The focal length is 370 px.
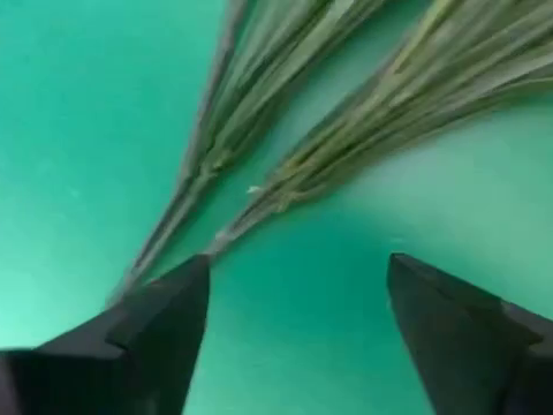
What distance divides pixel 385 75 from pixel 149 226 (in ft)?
0.33

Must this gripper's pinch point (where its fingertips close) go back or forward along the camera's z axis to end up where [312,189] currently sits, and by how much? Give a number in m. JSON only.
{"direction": "forward", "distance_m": 0.024}

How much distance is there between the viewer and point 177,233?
0.14 metres

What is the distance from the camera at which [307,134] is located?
0.13 meters

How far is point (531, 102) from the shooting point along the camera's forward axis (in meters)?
0.12

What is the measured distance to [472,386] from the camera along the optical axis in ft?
0.22

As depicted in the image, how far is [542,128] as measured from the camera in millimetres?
125

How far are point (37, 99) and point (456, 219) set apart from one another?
0.557 feet

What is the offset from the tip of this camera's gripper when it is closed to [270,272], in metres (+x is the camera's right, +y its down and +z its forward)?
(-0.011, 0.006, 0.028)

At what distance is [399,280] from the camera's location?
9.5cm

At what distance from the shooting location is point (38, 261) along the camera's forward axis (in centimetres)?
15.1

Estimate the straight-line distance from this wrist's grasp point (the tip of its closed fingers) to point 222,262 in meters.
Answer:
0.03

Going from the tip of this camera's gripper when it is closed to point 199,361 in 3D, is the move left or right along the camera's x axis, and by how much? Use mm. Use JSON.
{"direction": "left", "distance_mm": 24}

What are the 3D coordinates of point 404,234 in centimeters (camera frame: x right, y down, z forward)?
(4.5, 0.9, 13.0)

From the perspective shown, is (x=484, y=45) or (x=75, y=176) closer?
(x=484, y=45)

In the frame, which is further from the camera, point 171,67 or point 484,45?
point 171,67

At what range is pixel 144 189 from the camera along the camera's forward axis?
145mm

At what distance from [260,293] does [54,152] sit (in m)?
0.10

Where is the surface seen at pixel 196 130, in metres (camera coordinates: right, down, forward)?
(-0.030, -0.029, 0.139)

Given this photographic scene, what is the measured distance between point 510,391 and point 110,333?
6.5cm

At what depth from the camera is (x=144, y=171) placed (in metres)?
0.14

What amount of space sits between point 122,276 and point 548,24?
0.17 m

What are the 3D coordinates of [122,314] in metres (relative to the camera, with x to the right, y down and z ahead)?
(-0.028, 0.019, 0.067)
